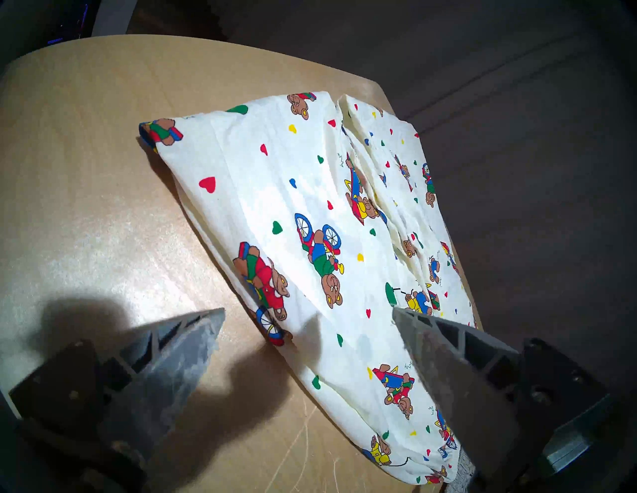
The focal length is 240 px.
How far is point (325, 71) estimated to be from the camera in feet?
1.013

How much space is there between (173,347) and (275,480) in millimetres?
135

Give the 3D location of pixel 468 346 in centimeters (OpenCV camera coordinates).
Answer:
(5.0, 3.3, 7.1)

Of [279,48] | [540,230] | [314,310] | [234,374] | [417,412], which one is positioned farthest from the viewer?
[279,48]

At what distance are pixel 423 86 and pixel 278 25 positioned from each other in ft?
2.469

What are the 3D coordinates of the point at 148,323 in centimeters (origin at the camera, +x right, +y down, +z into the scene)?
(-8.5, 4.0, 11.5)

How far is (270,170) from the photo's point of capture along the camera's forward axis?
178mm

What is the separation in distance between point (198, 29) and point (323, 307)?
1730 millimetres

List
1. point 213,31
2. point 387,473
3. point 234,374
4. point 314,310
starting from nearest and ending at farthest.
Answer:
point 234,374 < point 314,310 < point 387,473 < point 213,31

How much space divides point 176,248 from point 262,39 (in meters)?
1.412

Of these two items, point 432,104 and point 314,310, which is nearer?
point 314,310

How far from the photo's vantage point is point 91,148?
4.41 inches

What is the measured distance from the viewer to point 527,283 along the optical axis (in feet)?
2.679

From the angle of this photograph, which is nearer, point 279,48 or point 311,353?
point 311,353

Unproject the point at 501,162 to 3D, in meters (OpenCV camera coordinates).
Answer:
(0.648, -0.285, 0.746)

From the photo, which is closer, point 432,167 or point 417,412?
point 417,412

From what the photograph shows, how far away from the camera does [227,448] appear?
12.0 cm

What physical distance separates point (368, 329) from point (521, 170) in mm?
882

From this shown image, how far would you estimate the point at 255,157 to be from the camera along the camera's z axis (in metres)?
0.166

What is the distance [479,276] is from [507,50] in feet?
2.732

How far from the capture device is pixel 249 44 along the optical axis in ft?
3.739

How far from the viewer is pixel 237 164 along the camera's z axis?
0.151 metres

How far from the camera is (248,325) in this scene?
0.496 ft
